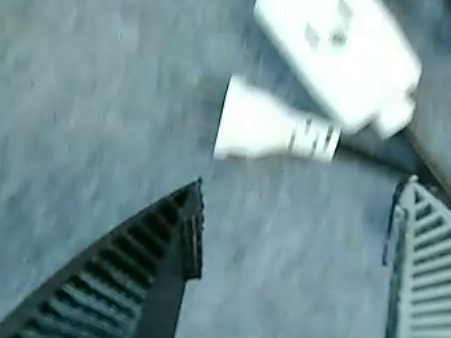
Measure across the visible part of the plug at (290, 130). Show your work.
Actual span ~ 3.8 cm
Edges: (222, 116), (338, 141)
Span in pixels = sqrt((338 - 222)**2 + (141 - 116)**2) = 119 px
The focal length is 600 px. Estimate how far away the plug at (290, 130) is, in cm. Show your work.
Distance = focal length * actual span / span in pixels = 600 * 3.8 / 119 = 19.2 cm
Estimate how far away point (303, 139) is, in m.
0.20
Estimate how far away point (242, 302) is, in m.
0.21
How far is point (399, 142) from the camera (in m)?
0.19
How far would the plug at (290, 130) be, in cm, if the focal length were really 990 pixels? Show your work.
Distance = focal length * actual span / span in pixels = 990 * 3.8 / 119 = 31.6 cm
